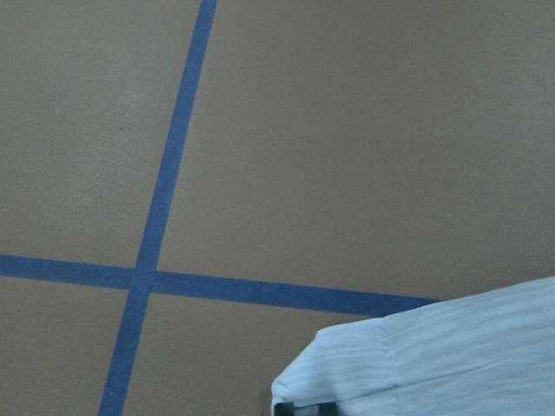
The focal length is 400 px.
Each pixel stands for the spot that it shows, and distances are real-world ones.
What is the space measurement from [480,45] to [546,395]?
0.564ft

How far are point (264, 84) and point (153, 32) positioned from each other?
0.079 meters

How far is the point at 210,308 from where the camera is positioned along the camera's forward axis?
17.6cm

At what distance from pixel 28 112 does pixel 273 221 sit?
155 millimetres

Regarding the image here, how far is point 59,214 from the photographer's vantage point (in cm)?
20.0

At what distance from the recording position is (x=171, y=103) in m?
0.219

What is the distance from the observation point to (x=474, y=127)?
0.198 meters

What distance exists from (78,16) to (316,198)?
0.192 meters

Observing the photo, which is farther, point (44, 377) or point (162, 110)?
point (162, 110)

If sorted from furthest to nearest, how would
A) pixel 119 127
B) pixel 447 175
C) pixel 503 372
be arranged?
pixel 119 127 > pixel 447 175 > pixel 503 372

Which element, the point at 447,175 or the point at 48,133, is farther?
the point at 48,133

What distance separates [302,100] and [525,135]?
0.363ft

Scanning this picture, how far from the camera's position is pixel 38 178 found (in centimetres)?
20.9

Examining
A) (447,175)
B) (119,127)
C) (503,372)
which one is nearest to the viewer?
(503,372)

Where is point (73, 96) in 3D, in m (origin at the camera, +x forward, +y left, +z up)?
(0.227, 0.115, 0.064)

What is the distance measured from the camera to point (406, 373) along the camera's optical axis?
157mm

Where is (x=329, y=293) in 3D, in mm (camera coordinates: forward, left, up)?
(175, -22, -36)

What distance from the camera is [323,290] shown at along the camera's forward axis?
175 millimetres

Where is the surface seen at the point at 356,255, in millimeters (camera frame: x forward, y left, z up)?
(180, -35, -20)

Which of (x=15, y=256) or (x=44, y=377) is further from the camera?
(x=15, y=256)

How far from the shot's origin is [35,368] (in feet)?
0.569

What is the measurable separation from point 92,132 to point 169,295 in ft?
0.333

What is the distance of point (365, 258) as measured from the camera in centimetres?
17.9
